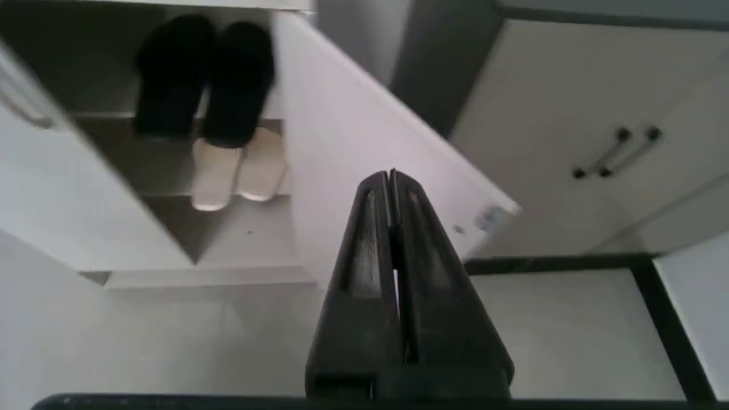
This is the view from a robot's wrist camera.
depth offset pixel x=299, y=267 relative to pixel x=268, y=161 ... 253 millimetres
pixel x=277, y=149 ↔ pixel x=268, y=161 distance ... 27 millimetres
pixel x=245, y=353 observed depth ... 877 millimetres
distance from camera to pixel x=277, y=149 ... 706 millimetres
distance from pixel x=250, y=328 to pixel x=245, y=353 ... 57 millimetres
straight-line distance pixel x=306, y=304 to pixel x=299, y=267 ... 96 millimetres
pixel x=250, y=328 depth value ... 903 millimetres
